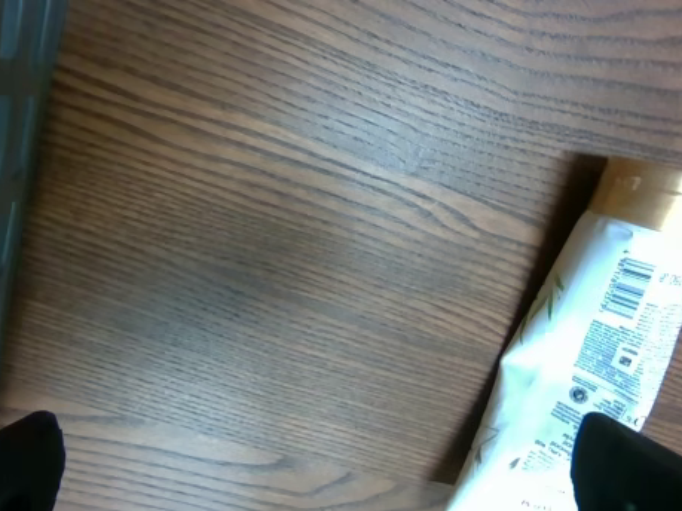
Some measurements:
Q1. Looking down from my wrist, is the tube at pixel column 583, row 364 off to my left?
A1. No.

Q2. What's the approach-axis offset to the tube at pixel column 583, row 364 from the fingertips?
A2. About 12.4 cm.

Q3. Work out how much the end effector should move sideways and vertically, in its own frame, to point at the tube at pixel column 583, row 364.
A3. Right: 13.7 cm / down: 7.6 cm.

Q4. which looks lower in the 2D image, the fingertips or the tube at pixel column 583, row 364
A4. The fingertips.

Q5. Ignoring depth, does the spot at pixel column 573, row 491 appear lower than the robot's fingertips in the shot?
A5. Yes.

